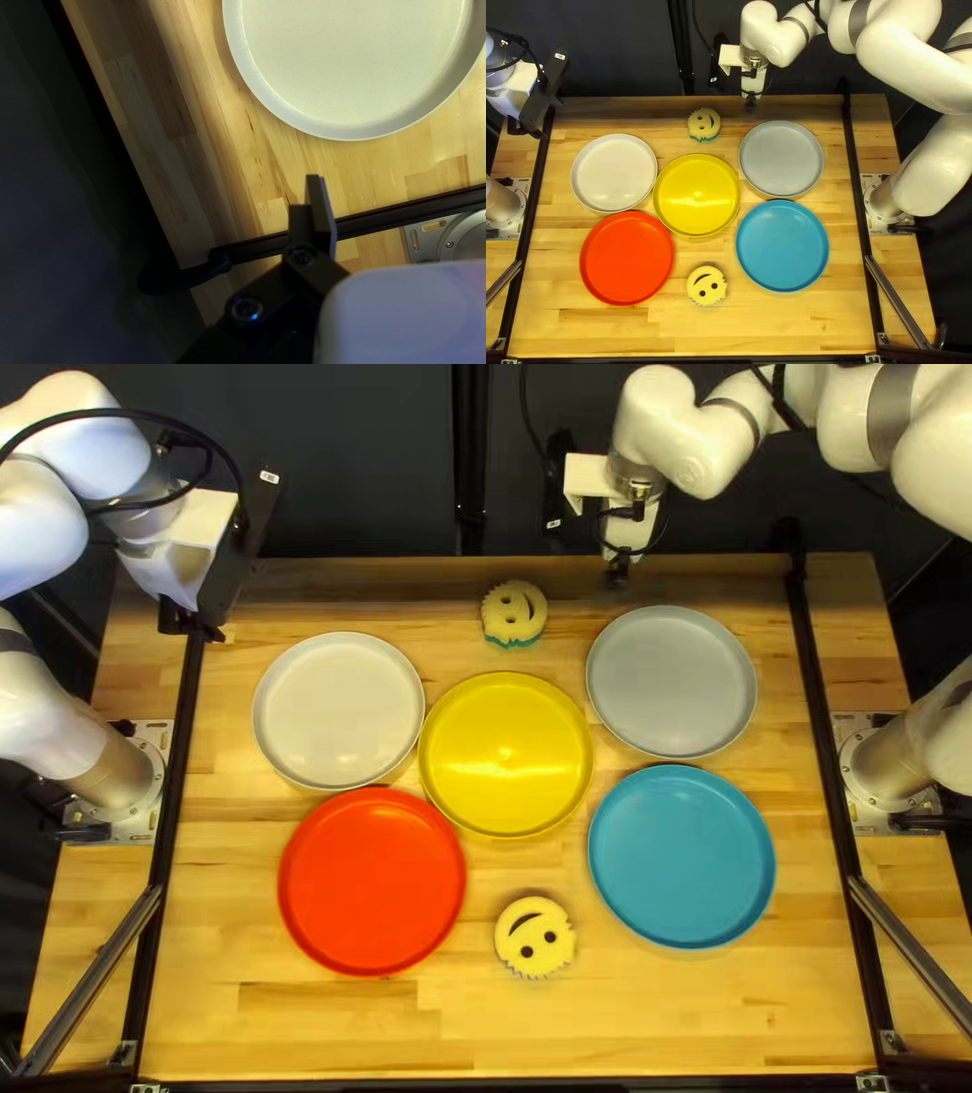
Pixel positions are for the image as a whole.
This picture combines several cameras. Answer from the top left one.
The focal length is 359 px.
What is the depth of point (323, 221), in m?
0.112
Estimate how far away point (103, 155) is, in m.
0.503
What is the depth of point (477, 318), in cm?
6.6
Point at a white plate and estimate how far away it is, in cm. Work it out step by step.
Position in the image: (359, 61)
Edge pixels: (238, 70), (470, 70)
Span in pixels = 470 - 238 = 232 px
Actual span ≈ 22.4 cm
Depth = focal length * actual span / span in pixels = 359 * 22.4 / 232 = 34.7 cm
